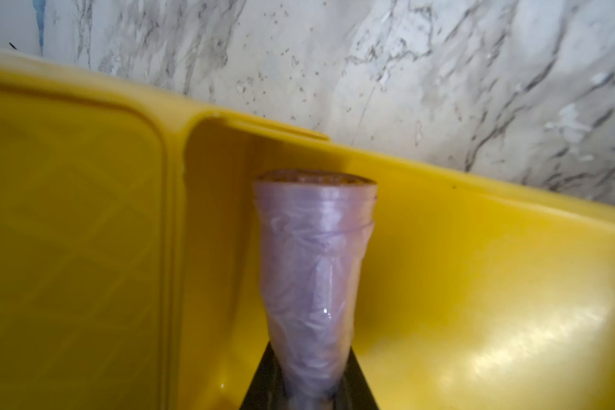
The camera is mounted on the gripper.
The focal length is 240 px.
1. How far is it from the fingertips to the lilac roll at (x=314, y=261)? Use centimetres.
Estimated at 5.2 centimetres.
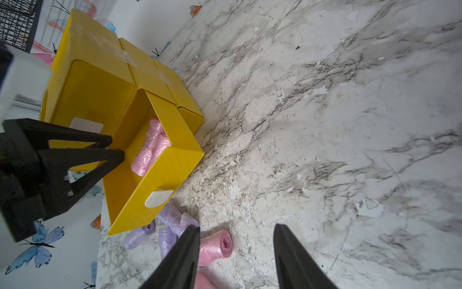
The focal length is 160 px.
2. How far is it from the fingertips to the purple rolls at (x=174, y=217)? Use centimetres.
Estimated at 27.6 centimetres.
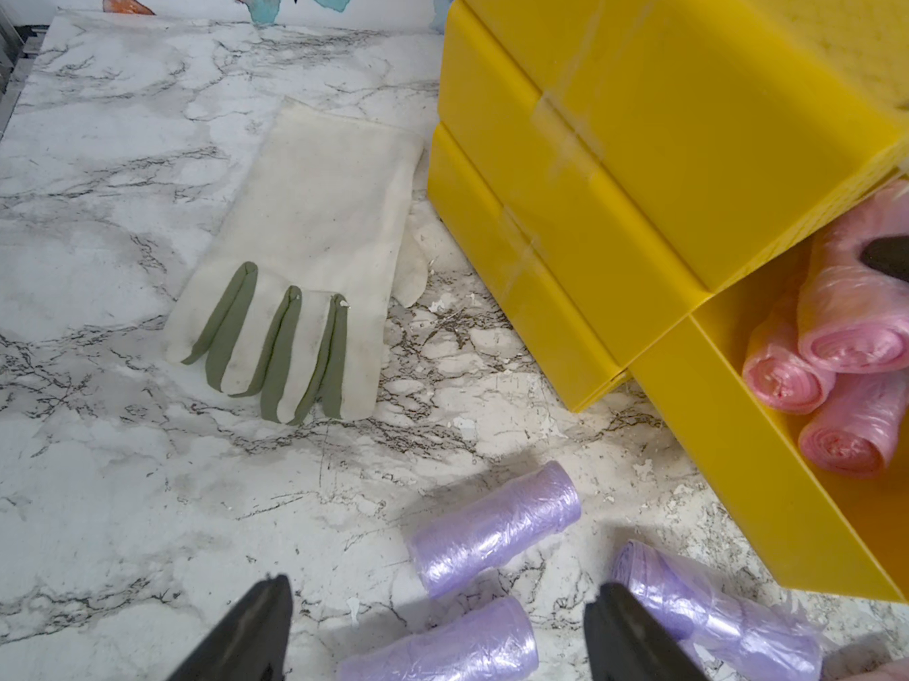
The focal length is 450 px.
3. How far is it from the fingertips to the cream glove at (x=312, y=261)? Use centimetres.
Estimated at 27.8 centimetres.
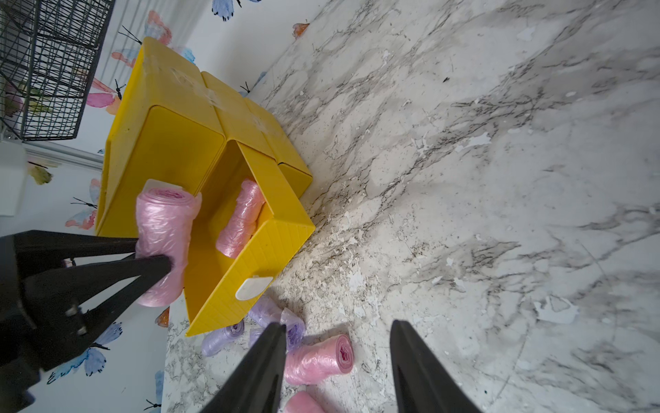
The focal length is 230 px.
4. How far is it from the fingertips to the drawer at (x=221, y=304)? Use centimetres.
Estimated at 21.3 centimetres.
